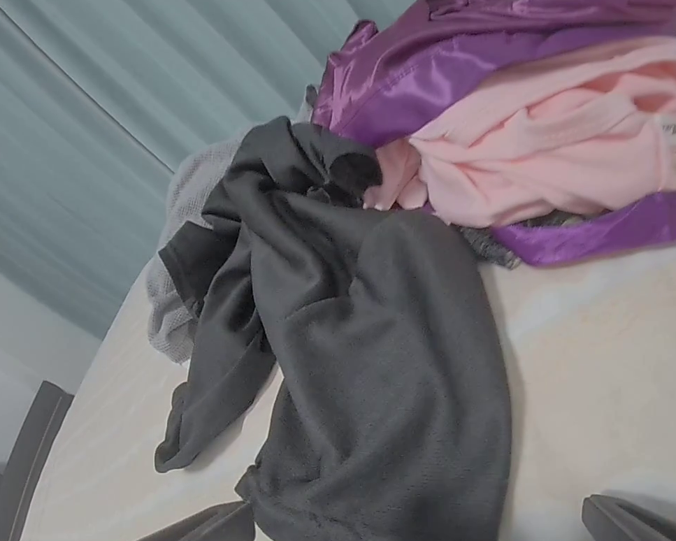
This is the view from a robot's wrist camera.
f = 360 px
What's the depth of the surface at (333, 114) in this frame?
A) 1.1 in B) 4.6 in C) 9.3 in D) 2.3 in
C
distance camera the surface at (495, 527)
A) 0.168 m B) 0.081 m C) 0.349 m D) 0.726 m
B
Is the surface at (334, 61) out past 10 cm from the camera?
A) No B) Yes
B
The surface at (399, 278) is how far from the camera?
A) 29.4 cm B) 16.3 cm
B
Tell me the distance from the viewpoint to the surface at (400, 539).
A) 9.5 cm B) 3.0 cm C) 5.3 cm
A
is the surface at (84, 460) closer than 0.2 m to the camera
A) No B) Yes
A
